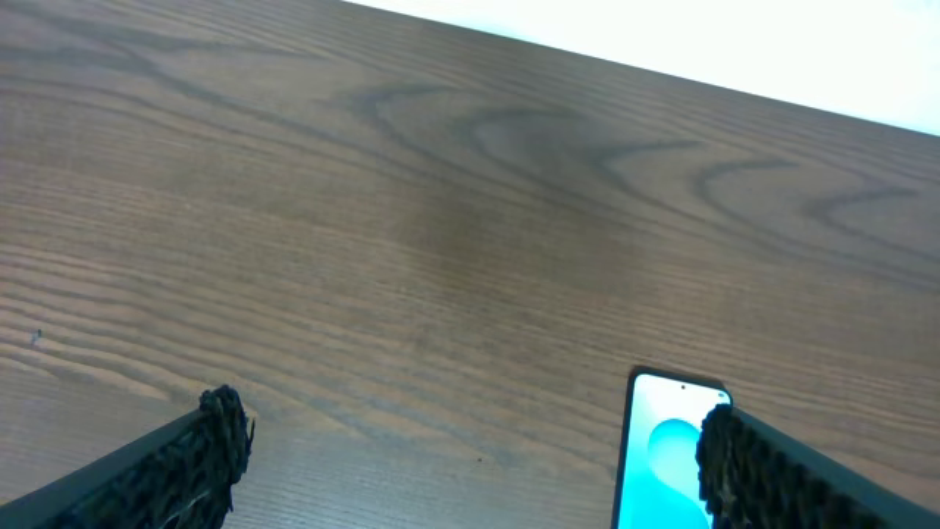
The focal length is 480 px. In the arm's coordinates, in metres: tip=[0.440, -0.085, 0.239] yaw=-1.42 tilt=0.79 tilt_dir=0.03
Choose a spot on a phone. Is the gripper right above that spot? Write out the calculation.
Phone: pixel (670, 397)
Going straight down, the gripper lands at: (429, 427)
Offset right in the image ≈ 0.171 m
Offset up in the image ≈ 0.021 m
Image right, in the arm's axes = (cos(yaw), sin(yaw)) = (cos(-1.42), sin(-1.42)) = (0.150, -0.989)
Image up, in the arm's axes = (-sin(yaw), cos(yaw)) = (0.989, 0.150)
Move = offset right · image right + offset up · image up = 0.171 · (0.150, -0.989) + 0.021 · (0.989, 0.150) = (0.046, -0.166) m
Goal = tip + move = (0.440, -0.085) + (0.046, -0.166) = (0.486, -0.251) m
Length of the move = √(0.046² + (-0.166)²) = 0.172 m
Lined up (within 0.02 m)? 0.172 ≥ 0.02, so no
